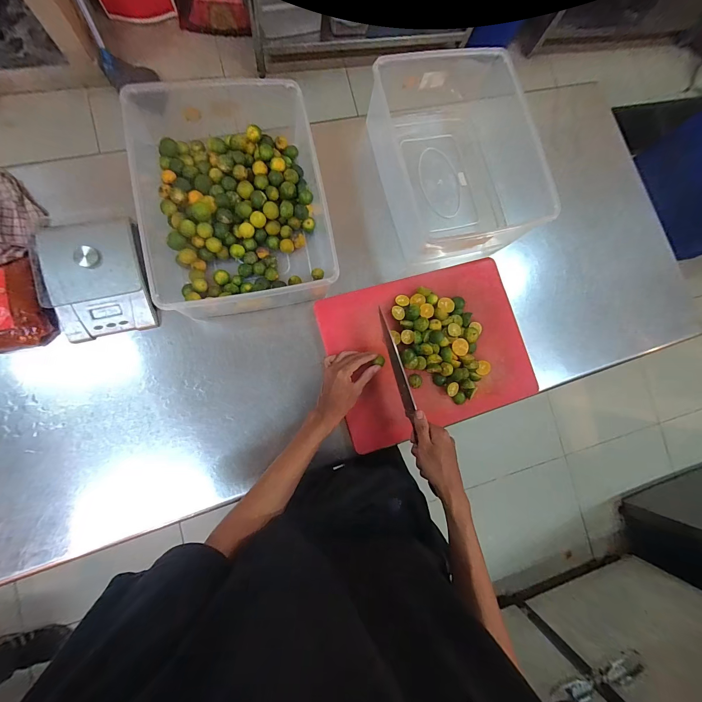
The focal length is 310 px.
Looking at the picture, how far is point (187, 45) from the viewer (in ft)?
4.969

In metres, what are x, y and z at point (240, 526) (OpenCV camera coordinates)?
(-0.141, 0.223, 0.397)

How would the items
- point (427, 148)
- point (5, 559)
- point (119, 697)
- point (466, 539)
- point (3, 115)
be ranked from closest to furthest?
point (119, 697)
point (466, 539)
point (5, 559)
point (427, 148)
point (3, 115)

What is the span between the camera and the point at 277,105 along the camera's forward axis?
0.551 m

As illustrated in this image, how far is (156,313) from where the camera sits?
55.8 cm

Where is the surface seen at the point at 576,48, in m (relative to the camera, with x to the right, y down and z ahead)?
(1.212, -1.630, 1.681)

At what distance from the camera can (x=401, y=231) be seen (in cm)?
66.0

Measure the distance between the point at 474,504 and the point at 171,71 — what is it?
102.08 inches

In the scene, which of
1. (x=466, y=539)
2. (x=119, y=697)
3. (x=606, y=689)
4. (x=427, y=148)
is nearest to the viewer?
(x=119, y=697)

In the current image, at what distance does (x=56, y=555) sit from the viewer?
51.0 cm

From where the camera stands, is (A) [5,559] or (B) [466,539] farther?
(A) [5,559]

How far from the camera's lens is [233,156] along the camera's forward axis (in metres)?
0.581

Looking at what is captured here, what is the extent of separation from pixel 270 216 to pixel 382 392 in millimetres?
390

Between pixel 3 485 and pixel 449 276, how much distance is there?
0.881 meters

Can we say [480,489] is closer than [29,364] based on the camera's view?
No

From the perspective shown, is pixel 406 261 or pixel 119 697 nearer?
pixel 119 697

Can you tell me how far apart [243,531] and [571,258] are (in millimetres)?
832

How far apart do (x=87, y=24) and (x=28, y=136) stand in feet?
1.704

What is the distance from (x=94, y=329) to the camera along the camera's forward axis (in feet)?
1.761

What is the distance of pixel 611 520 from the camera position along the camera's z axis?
1.468 m

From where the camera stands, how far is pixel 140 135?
500 mm

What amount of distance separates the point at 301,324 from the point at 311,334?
2.6 cm

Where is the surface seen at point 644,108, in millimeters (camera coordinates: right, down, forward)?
(1618, -1336, 1722)
